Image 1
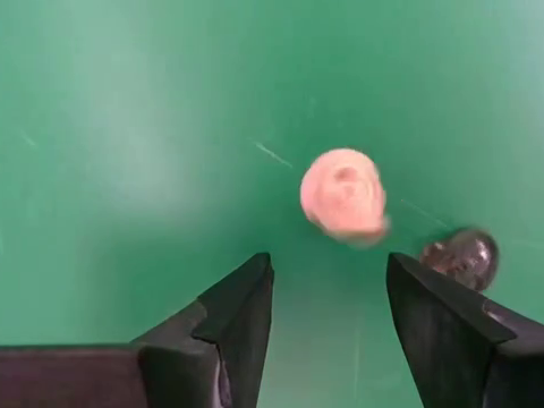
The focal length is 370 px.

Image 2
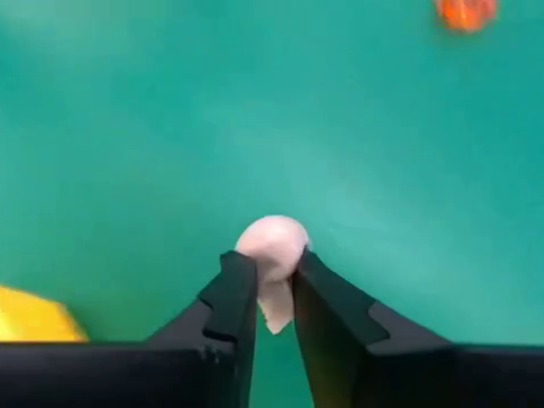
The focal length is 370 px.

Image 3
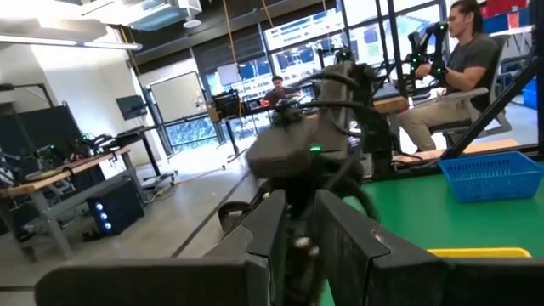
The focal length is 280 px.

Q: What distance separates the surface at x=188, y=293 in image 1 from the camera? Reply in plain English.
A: From where the picture was taken, the surface at x=188, y=293 in image 1 is about 0.119 m away.
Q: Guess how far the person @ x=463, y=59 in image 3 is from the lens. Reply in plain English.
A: The camera sees the person @ x=463, y=59 in image 3 at a depth of 1.699 m.
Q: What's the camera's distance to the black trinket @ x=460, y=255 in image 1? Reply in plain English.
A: The camera depth at the black trinket @ x=460, y=255 in image 1 is 0.114 m.
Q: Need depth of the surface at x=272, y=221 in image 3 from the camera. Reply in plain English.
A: Measured from the camera, the surface at x=272, y=221 in image 3 is 0.078 m away.
